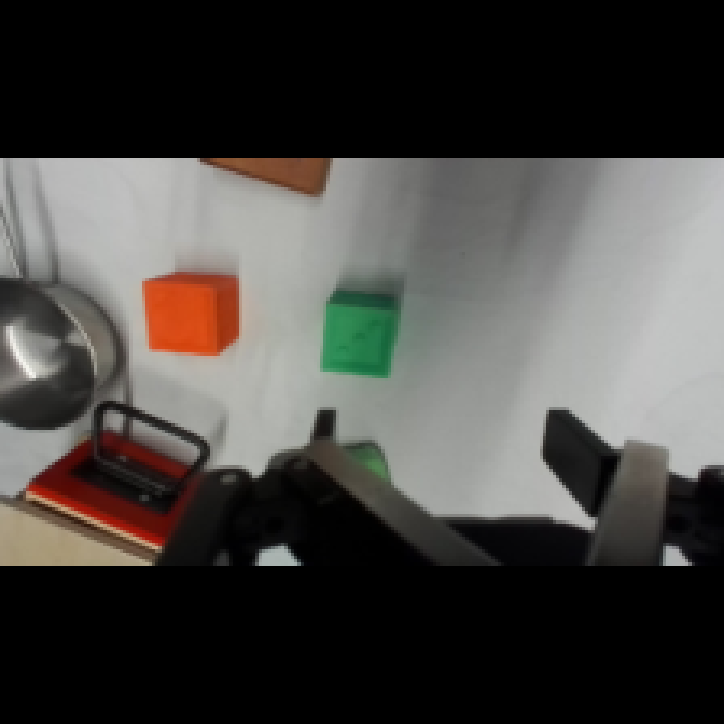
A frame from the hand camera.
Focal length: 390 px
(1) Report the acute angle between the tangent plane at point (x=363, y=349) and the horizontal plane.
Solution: Around 2 degrees
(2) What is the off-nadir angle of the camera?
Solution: Around 18 degrees
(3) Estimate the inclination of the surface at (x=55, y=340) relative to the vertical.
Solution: Around 89 degrees
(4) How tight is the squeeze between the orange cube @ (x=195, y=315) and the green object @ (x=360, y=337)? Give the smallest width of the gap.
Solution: Around 0.08 meters
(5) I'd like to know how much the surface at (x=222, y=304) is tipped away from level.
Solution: Around 86 degrees
